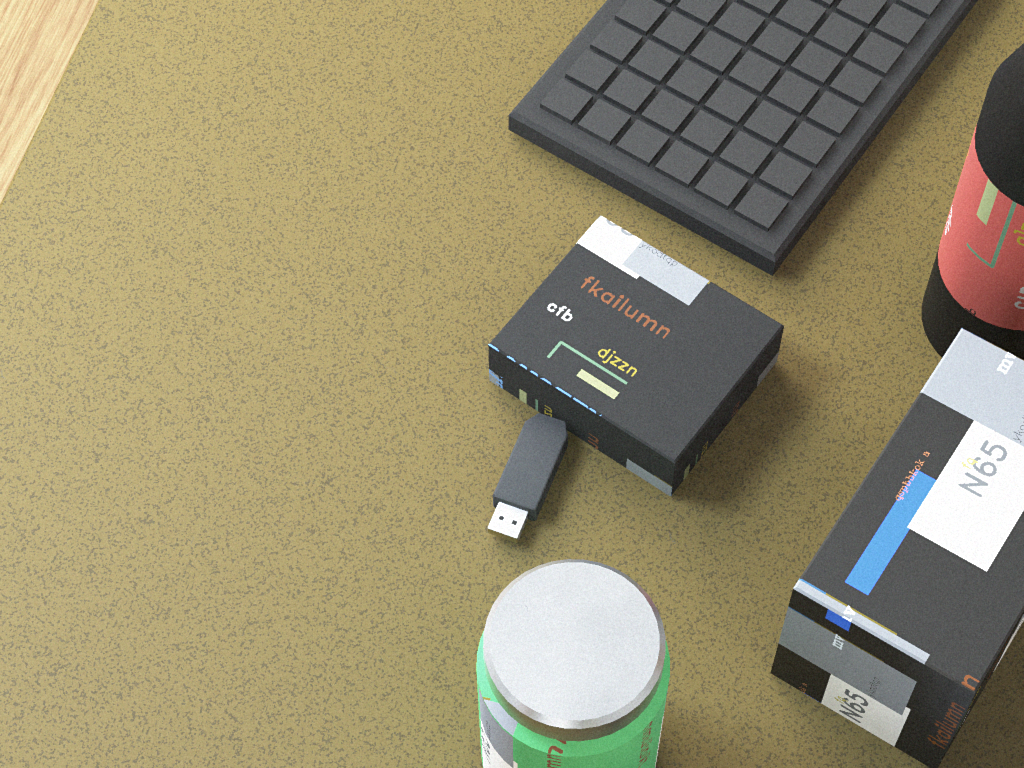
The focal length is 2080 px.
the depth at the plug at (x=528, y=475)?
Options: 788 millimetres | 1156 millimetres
788 millimetres
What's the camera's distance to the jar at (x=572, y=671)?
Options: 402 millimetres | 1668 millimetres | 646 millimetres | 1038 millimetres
646 millimetres
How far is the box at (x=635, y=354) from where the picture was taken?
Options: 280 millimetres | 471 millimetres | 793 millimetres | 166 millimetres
793 millimetres
